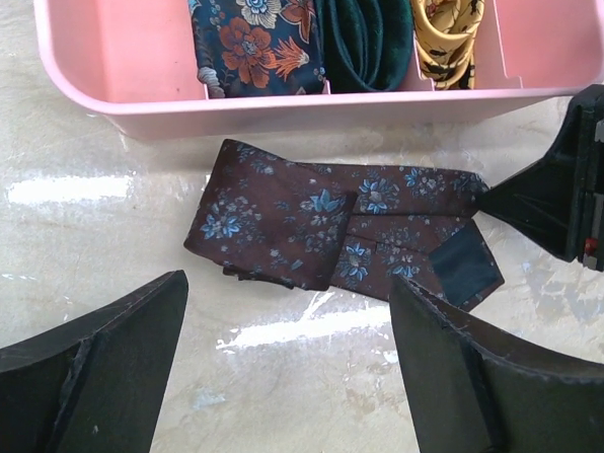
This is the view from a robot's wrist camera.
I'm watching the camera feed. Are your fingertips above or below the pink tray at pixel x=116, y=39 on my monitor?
Below.

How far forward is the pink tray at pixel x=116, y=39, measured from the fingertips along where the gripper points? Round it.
7 in.

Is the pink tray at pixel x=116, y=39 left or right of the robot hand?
Left.

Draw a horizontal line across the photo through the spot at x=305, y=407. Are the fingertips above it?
Yes.

